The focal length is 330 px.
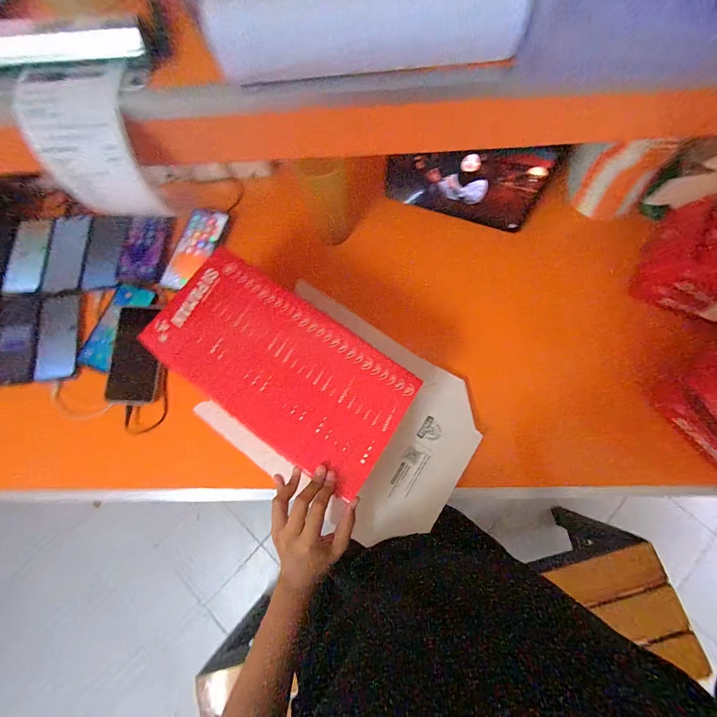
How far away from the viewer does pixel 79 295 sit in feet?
1.978

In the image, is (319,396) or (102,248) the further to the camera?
(102,248)

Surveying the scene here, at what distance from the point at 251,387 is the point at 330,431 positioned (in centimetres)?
11.9

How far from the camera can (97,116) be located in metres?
0.272

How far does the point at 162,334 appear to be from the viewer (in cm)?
45.6

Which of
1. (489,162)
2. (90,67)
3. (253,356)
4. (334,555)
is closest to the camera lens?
(90,67)

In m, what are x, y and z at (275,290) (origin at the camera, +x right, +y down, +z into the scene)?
(-0.118, -0.095, 0.474)

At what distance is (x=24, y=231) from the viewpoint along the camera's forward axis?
632 millimetres

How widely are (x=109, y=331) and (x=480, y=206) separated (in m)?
0.671

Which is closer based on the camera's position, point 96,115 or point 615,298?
point 96,115

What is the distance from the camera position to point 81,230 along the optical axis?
636 millimetres

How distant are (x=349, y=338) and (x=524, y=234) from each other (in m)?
0.402

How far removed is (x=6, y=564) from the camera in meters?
0.420

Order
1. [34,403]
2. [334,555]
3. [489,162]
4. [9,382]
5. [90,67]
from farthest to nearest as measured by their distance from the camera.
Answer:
[34,403]
[9,382]
[489,162]
[334,555]
[90,67]

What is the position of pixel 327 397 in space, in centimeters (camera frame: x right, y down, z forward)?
(-4.1, 5.0, 42.5)

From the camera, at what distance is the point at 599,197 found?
582 mm

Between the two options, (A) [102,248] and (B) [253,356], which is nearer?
(B) [253,356]

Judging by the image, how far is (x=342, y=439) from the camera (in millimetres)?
414

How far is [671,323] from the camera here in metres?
0.516

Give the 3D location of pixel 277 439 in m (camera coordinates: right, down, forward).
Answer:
(-0.102, 0.103, 0.413)

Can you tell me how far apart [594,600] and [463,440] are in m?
0.787

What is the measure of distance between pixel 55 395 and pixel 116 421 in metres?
0.155

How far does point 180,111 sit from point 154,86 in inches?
0.91
